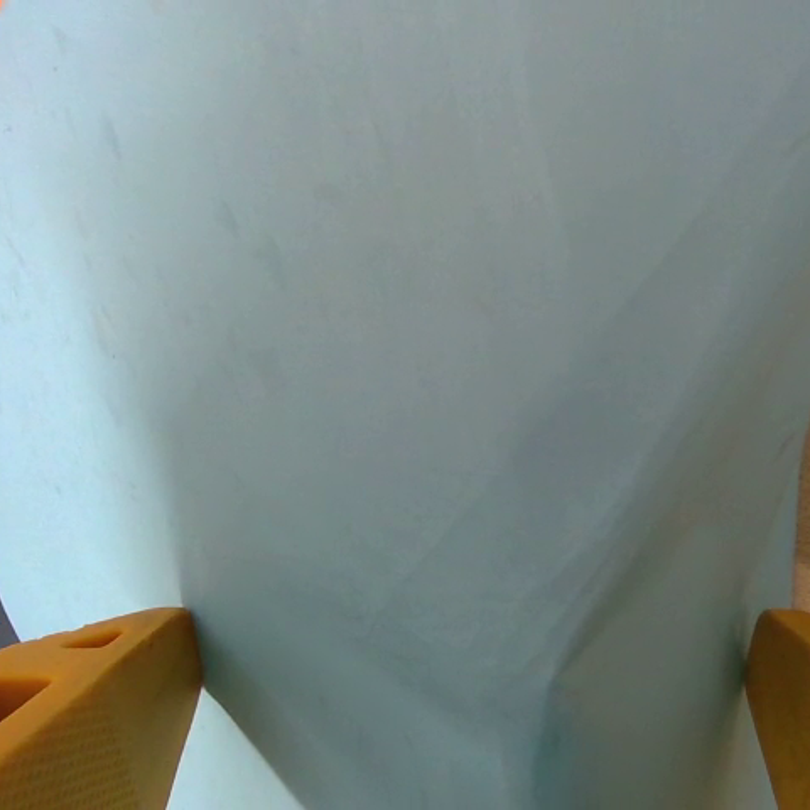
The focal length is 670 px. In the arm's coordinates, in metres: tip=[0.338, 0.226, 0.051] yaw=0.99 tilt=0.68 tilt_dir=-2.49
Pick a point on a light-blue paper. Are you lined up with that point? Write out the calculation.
Light-blue paper: pixel (397, 329)
Spot straight below the gripper: (475, 640)
Offset right in the picture: about -0.012 m
Offset up in the picture: about 0.044 m
Picture right, in the arm's axes = (cos(yaw), sin(yaw)) = (cos(0.99), sin(0.99)) = (0.549, 0.836)
Picture up, in the arm's axes = (-sin(yaw), cos(yaw)) = (-0.836, 0.549)
Move = offset right * picture right + offset up * picture up = -0.012 * (0.549, 0.836) + 0.044 * (-0.836, 0.549) = (-0.043, 0.014) m
New position = tip + move = (0.338, 0.226) + (-0.043, 0.014) = (0.295, 0.240) m
Length of the move = sqrt((-0.043)^2 + 0.014^2) = 0.045 m
Lined up (within 0.02 m)? 0.045 >= 0.02, so no
